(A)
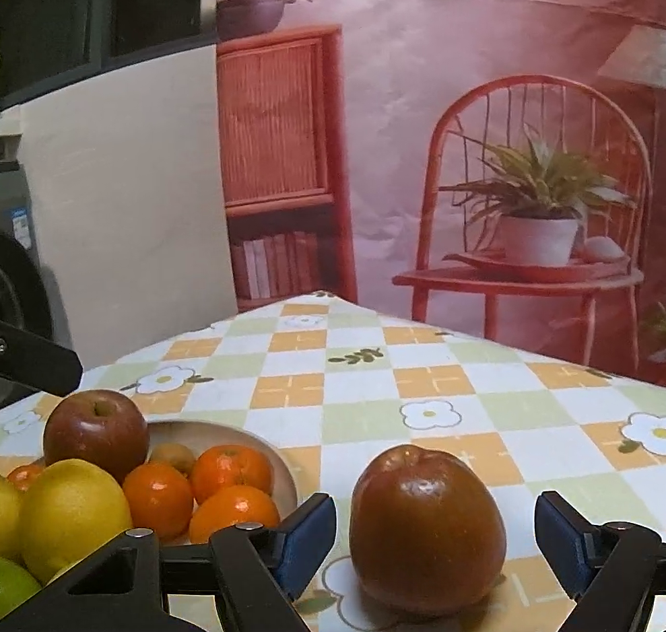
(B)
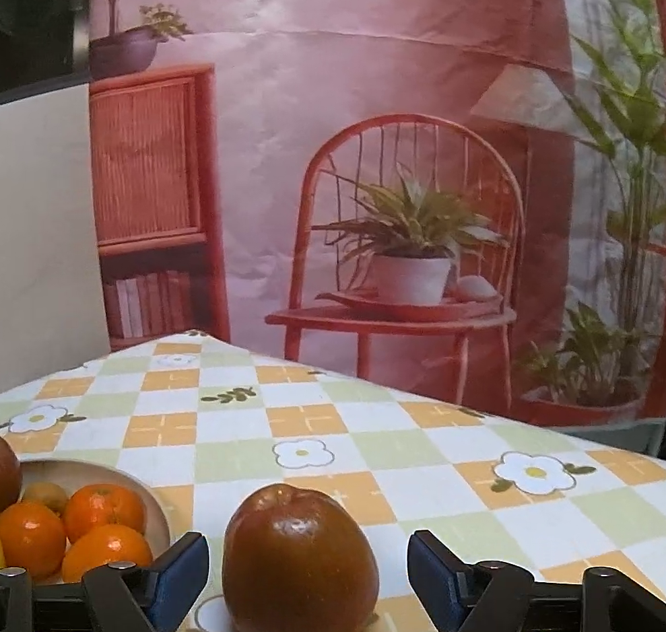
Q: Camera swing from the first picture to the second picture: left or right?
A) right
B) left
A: A)
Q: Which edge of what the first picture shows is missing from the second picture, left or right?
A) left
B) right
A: A)
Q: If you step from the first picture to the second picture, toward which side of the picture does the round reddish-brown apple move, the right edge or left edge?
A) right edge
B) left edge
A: B)
